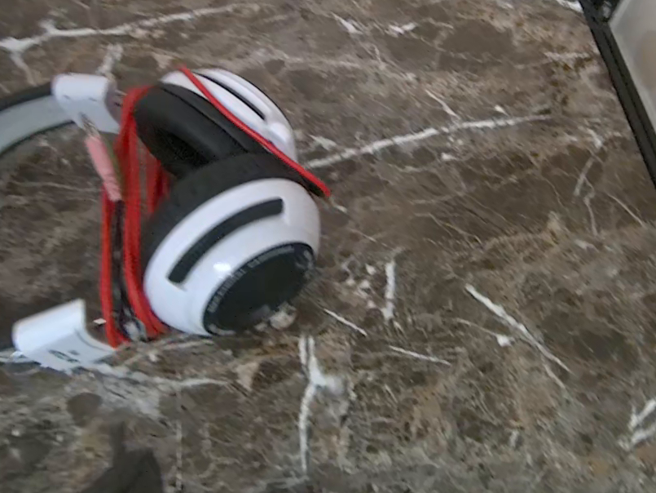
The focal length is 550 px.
Question: How far is pixel (535, 282) from where the picture was taken?
a) 38 centimeters
b) 19 centimeters
Answer: a

Question: Report the depth difference of pixel (219, 62) with respect to pixel (605, 356).
a) 37 centimeters
b) 10 centimeters
c) 5 centimeters
d) 19 centimeters
Answer: b

Question: What distance separates pixel (461, 344) from the camera?
a) 23 centimeters
b) 36 centimeters
Answer: b

Question: How far do you reckon pixel (535, 282) is from pixel (219, 62)?
a) 63 centimeters
b) 29 centimeters
Answer: b

Question: What distance is pixel (619, 407) from the camera at?
a) 64 centimeters
b) 34 centimeters
Answer: b

Question: Checking: how far is pixel (172, 455) from my camera right now?
a) 60 centimeters
b) 109 centimeters
c) 33 centimeters
Answer: c

Question: Find the distance between pixel (619, 407) and pixel (461, 344).
a) 11 centimeters
b) 5 centimeters
c) 23 centimeters
d) 2 centimeters
Answer: a

Question: Now find how far pixel (605, 356) is from pixel (172, 455).
a) 55 centimeters
b) 13 centimeters
c) 27 centimeters
Answer: c

